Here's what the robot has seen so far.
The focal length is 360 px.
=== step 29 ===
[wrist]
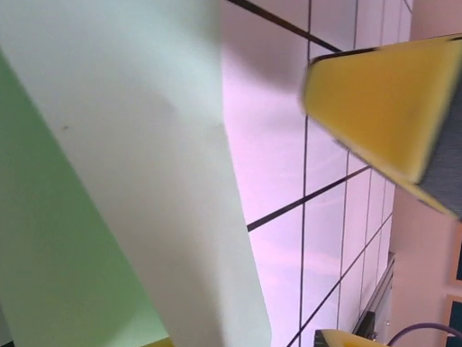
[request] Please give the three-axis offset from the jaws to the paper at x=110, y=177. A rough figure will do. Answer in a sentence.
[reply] It's 45 millimetres to the left, 37 millimetres up and 27 millimetres forward.
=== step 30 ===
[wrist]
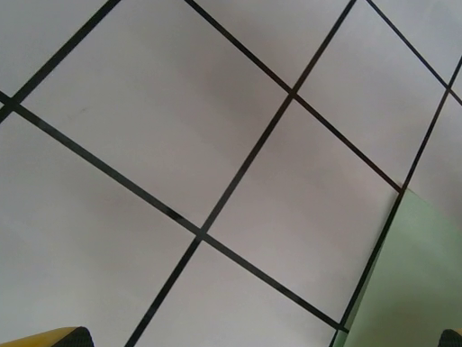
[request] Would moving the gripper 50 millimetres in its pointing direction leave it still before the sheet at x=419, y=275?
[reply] yes
